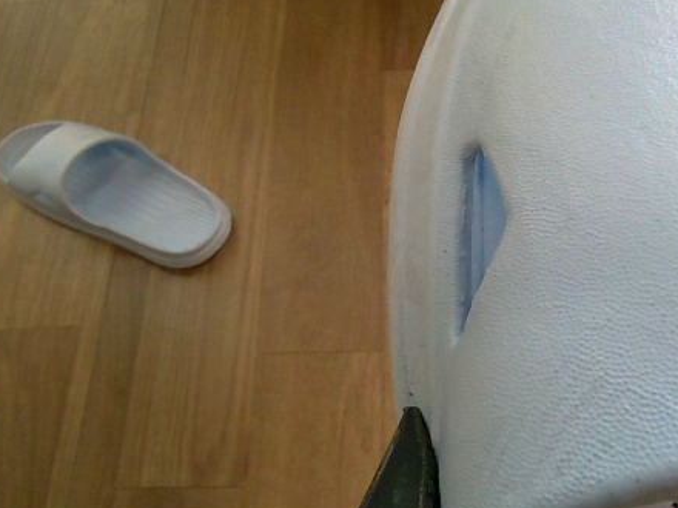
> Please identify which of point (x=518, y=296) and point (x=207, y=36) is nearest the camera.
point (x=518, y=296)
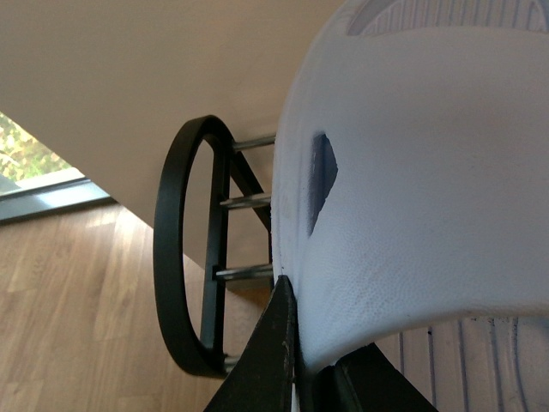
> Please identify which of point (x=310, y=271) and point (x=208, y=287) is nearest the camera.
point (x=310, y=271)
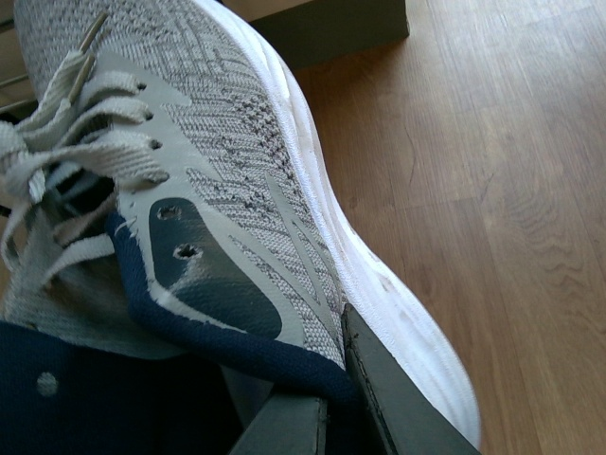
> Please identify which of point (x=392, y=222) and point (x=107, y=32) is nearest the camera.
point (x=107, y=32)
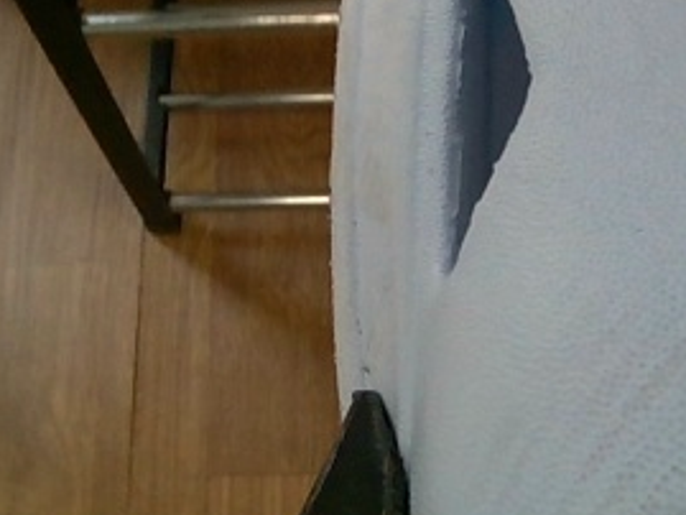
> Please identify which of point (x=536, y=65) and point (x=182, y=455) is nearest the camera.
point (x=536, y=65)
